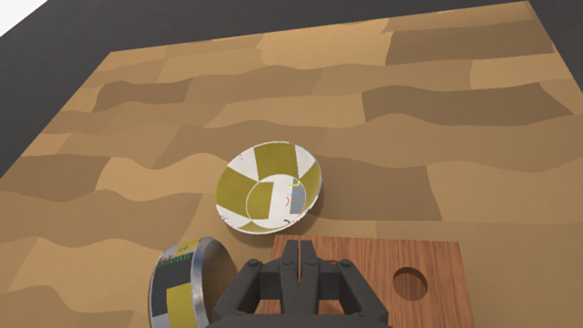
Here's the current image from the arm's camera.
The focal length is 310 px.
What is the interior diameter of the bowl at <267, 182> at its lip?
9.8 centimeters
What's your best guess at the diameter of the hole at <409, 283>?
2.2 centimeters
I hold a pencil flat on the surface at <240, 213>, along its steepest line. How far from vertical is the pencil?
34 degrees
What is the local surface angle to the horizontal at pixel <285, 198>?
0 degrees
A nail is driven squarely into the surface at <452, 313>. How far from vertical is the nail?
0 degrees
